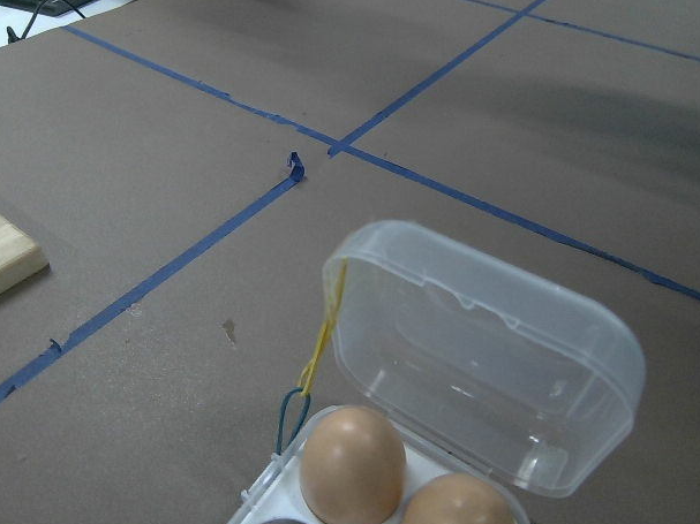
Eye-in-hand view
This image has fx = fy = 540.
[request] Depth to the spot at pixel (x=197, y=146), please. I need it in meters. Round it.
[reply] 0.45 m
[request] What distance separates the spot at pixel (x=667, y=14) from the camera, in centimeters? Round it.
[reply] 73 cm
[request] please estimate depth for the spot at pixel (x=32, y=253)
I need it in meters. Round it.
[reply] 0.33 m
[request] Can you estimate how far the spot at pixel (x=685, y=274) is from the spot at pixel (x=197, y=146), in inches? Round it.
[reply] 15 in
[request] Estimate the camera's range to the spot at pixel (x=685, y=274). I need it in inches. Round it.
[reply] 14 in
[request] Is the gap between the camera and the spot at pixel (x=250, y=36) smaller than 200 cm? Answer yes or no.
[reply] Yes
